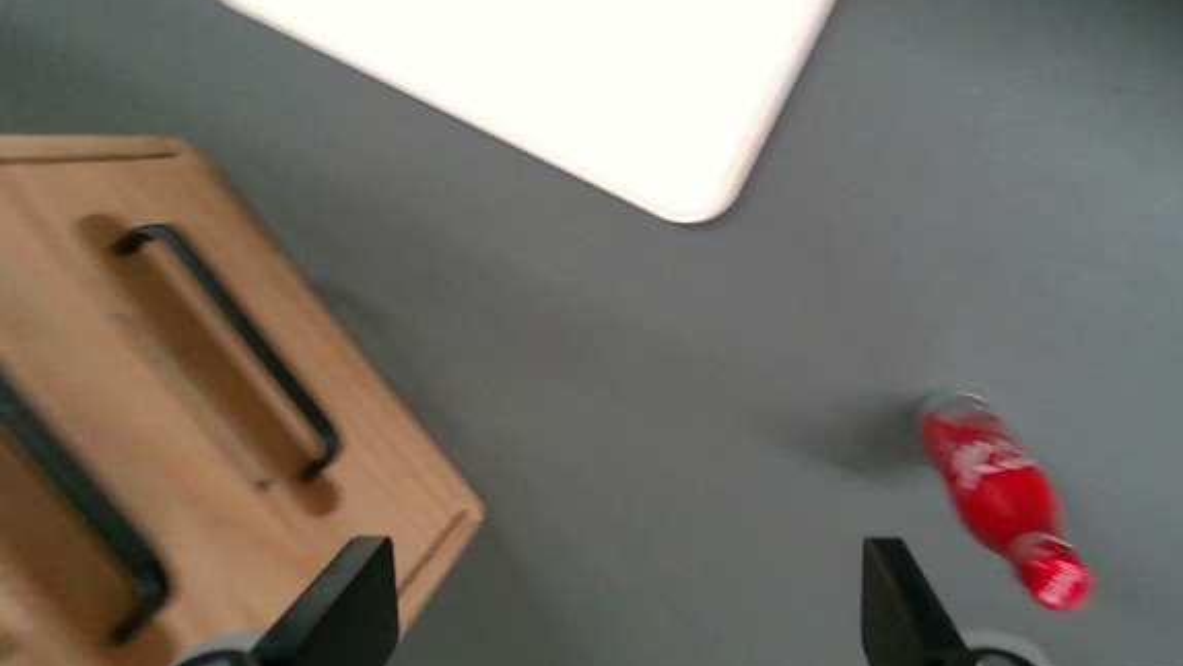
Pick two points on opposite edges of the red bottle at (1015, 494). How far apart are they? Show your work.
Actual size: about 5.4 cm
Endpoints: (970, 533), (1044, 471)
Size in pixels = sqrt((1044 - 970)^2 + (533 - 471)^2) = 97 px
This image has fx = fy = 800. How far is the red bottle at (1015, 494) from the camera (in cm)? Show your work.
Distance = focal length * actual size / size in pixels = 800 * 5.4 / 97 = 44.5 cm
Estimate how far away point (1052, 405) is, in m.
0.533
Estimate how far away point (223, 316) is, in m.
0.445
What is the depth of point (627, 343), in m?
0.554
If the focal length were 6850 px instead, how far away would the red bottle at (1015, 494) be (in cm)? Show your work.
Distance = focal length * actual size / size in pixels = 6850 * 5.4 / 97 = 381.3 cm
